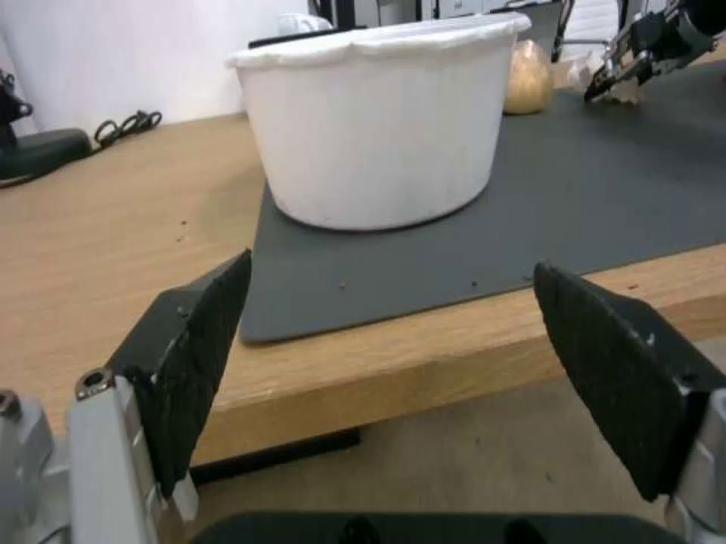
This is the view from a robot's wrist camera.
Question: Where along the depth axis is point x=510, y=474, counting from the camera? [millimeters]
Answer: 1035 mm

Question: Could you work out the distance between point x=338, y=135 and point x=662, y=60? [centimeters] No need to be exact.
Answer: 40 cm

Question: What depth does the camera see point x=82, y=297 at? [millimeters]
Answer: 233 mm

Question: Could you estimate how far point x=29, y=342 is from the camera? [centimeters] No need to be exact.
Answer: 20 cm

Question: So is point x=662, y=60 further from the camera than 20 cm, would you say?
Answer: yes

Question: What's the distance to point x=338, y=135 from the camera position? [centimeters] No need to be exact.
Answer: 22 cm

